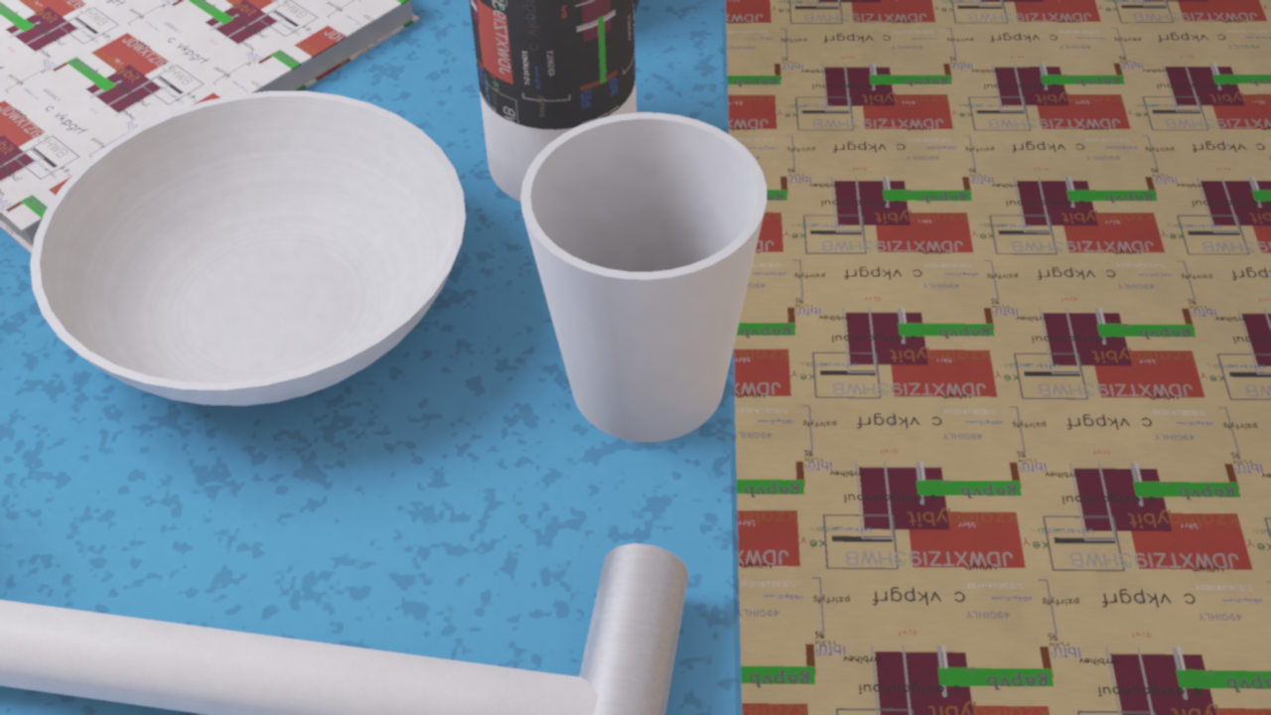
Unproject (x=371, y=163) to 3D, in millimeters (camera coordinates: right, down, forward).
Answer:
(-100, -74, 613)

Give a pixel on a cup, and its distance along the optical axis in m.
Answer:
(644,220), 0.553 m

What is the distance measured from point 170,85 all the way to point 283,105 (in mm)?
79

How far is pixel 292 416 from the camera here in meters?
0.563

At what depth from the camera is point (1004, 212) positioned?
1.519 m

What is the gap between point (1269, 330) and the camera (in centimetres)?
141.3

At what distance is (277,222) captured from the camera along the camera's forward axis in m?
0.621

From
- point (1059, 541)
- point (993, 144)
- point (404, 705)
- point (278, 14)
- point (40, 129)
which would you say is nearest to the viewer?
point (404, 705)

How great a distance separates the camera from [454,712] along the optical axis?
0.459 meters

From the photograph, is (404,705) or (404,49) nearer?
(404,705)

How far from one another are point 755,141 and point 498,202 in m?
0.986

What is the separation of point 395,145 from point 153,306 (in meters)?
0.106

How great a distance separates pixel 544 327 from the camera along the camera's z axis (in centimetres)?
58.9

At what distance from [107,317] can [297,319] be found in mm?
66

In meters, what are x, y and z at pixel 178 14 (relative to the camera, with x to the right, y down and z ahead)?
(-0.197, -0.148, 0.699)

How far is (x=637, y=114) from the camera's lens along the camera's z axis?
528mm

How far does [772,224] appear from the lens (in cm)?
151.4

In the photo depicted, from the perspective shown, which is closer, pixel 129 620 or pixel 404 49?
pixel 129 620
